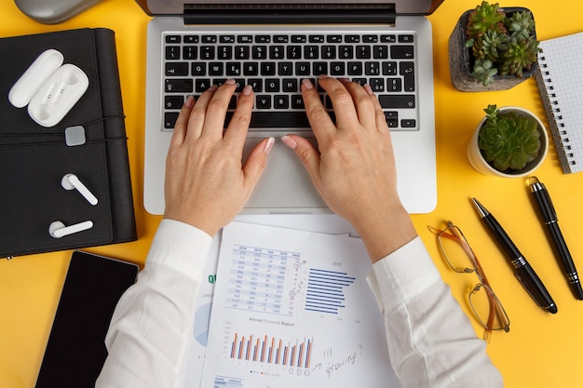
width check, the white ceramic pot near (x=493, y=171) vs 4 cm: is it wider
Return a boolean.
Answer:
True
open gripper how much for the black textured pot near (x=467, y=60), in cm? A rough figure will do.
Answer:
I'd estimate 8 cm.
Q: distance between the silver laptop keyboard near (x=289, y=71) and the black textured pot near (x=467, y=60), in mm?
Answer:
My estimate is 185 mm.
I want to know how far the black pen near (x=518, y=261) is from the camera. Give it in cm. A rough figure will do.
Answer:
73 cm.
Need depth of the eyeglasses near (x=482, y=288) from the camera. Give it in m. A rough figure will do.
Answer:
The camera is 0.74 m from the eyeglasses near (x=482, y=288).
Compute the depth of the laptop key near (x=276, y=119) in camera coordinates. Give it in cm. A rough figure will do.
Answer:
The depth is 73 cm.
